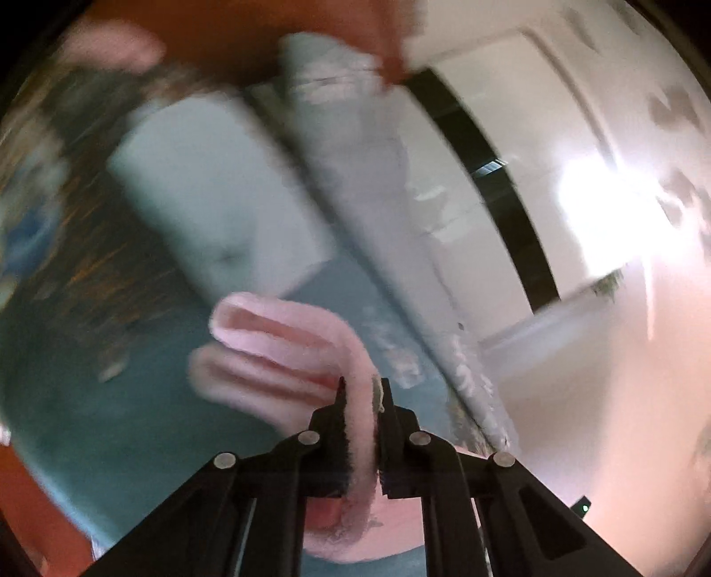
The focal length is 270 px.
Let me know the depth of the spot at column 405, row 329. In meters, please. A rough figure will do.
Around 0.66m.
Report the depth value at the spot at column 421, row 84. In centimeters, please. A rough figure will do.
Its depth is about 133cm.
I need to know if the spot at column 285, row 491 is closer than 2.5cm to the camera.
No
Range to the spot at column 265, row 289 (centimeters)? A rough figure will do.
The camera is 18cm from the spot at column 265, row 289.
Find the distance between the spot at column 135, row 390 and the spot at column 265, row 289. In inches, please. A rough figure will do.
Roughly 5in.
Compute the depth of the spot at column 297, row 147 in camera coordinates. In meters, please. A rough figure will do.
Around 0.53m.
